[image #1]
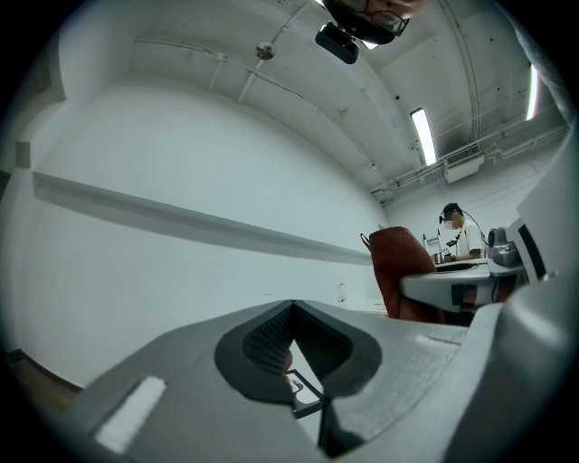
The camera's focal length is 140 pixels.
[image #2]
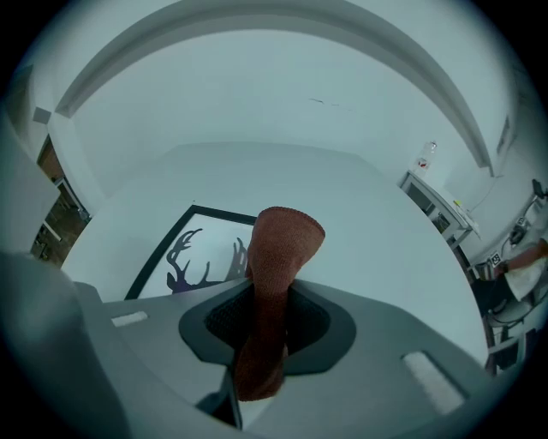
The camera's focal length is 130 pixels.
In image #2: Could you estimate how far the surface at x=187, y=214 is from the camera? 19.9 cm
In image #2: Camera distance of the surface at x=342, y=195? 29.2 cm
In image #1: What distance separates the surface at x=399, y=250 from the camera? 14.6 cm
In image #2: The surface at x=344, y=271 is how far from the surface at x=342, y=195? 20.0 cm
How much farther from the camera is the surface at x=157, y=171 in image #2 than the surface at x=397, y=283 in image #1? 20.2 cm
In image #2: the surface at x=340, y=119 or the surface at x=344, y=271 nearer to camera the surface at x=344, y=271
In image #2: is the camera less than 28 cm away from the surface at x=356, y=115 nope
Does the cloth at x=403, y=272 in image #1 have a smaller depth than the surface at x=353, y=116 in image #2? yep
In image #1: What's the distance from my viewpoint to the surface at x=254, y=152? 115.6 cm
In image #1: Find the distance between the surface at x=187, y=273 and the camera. 71.6 cm
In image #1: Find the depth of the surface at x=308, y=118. 151.5 cm
